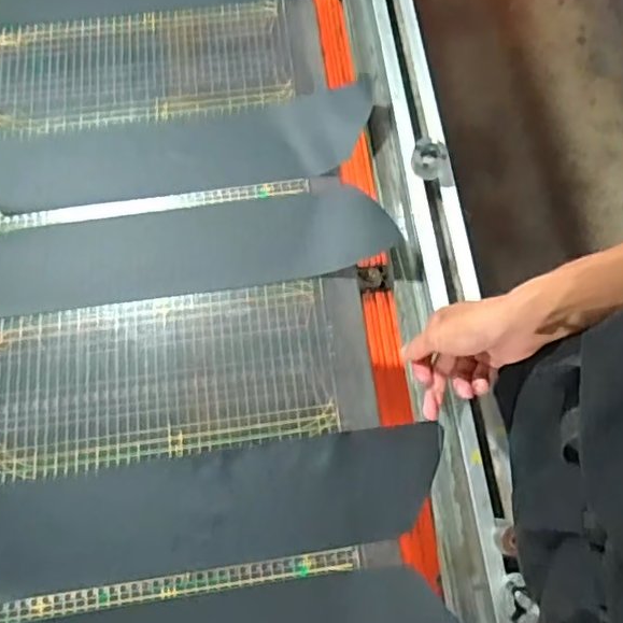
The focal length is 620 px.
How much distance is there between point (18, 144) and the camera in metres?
0.75

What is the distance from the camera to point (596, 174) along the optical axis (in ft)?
4.85

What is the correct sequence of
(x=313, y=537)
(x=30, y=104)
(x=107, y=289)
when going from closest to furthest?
(x=313, y=537)
(x=107, y=289)
(x=30, y=104)

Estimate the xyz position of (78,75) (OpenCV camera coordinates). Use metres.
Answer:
(-0.287, -0.293, 0.769)

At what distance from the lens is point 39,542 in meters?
0.61

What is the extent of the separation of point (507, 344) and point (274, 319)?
0.25m

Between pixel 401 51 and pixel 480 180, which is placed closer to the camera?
pixel 401 51

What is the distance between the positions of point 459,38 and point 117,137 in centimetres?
104.1

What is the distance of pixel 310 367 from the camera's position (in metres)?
0.65

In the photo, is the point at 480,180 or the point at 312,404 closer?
the point at 312,404

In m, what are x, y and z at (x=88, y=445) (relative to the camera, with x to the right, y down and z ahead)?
(-0.218, 0.131, 0.641)

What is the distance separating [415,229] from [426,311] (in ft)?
0.31

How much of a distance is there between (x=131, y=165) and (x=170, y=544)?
0.42m

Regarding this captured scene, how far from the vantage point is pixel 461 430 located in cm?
59.9

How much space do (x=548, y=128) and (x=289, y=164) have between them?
1016mm

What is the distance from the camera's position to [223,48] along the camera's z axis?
77.2 centimetres

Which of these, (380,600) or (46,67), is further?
(46,67)

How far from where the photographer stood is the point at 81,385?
658 millimetres

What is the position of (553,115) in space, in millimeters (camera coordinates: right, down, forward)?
(614, -497, 1519)

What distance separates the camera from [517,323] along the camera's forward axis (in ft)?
1.63

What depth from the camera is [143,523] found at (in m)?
0.61

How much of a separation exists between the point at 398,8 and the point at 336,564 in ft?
2.13

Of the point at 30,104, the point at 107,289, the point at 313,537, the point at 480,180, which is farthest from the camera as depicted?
the point at 480,180
